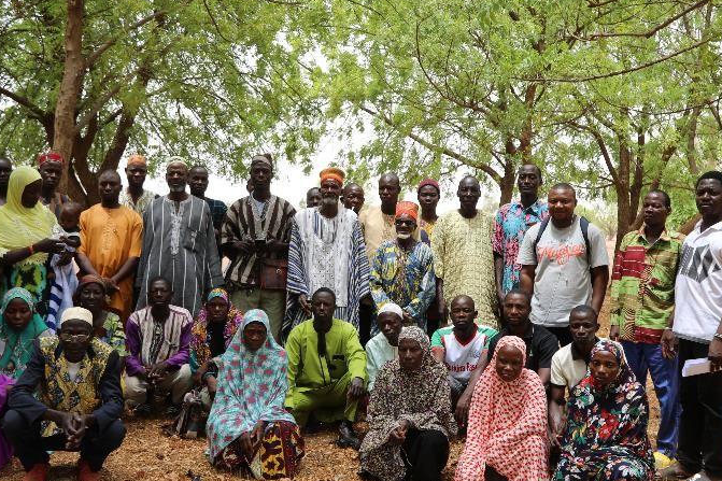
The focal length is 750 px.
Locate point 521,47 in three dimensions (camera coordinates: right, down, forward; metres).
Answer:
(1.76, -2.12, 8.29)

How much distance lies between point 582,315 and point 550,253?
1007 millimetres

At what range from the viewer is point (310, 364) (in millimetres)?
6317

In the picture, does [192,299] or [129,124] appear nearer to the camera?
[192,299]

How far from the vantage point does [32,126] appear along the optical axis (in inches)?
554

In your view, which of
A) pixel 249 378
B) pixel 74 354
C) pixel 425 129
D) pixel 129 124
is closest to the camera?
pixel 74 354

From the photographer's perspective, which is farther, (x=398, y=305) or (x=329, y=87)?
(x=329, y=87)

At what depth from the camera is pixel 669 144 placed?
36.8ft

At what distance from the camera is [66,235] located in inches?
242

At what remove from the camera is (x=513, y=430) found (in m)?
5.10

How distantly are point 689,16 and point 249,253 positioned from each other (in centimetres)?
907

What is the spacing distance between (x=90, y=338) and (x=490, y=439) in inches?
111

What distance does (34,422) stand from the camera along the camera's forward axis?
463 centimetres

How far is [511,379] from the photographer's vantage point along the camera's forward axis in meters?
5.26

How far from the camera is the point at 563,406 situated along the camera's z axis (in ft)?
17.8

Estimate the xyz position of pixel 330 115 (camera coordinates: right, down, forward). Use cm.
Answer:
(-53, -217, 1299)

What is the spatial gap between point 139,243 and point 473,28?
4.96 meters

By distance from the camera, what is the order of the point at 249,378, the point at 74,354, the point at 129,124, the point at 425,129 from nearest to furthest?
the point at 74,354
the point at 249,378
the point at 425,129
the point at 129,124

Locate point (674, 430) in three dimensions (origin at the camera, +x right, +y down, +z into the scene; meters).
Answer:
(2.46, 1.50, 6.00)

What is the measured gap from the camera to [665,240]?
5977mm

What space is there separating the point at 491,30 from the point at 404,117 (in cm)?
290

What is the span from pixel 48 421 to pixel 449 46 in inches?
249

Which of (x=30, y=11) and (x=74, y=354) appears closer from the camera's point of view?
(x=74, y=354)
